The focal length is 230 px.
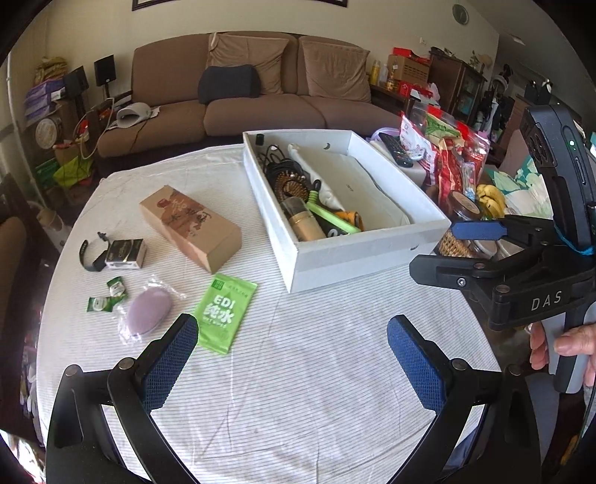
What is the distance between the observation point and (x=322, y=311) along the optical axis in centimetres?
33.4

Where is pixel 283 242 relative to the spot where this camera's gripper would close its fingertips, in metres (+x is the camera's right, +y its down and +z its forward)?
(-0.012, -0.042, 0.183)

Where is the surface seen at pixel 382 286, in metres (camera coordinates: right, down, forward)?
(0.156, 0.068, 0.374)

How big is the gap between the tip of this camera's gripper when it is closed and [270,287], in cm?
22.8

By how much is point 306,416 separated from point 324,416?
22 mm

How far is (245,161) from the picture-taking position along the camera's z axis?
1.785ft

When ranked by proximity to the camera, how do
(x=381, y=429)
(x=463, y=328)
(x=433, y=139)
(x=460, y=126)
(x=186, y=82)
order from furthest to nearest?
(x=186, y=82) → (x=433, y=139) → (x=460, y=126) → (x=463, y=328) → (x=381, y=429)

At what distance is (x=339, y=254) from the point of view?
30.3 centimetres

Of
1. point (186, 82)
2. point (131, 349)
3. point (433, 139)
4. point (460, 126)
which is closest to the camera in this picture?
point (131, 349)

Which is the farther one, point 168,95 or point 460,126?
point 168,95

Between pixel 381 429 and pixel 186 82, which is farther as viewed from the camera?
pixel 186 82

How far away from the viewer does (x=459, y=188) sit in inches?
18.08

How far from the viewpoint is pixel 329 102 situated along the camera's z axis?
1.264 meters

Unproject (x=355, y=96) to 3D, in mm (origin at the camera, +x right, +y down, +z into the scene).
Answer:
(473, -1140, 1410)

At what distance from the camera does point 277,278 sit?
1.204ft

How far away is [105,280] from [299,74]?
1704 millimetres

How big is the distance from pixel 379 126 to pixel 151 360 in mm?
1529

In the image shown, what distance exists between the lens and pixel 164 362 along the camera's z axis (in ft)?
0.242

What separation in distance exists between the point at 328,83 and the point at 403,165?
4.233ft

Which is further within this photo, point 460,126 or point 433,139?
point 433,139

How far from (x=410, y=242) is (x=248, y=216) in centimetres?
31.3

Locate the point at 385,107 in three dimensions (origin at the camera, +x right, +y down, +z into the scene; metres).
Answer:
(0.700, -1.057, 1.400)

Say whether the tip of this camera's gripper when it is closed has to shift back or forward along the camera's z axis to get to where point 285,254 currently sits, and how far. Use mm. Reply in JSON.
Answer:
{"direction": "forward", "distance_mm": 189}

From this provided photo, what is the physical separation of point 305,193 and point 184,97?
1389 millimetres

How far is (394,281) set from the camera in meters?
0.383

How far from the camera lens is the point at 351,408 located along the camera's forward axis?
0.778 feet

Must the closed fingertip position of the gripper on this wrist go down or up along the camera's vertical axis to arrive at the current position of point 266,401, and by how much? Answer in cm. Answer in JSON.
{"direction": "down", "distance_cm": 15.8}
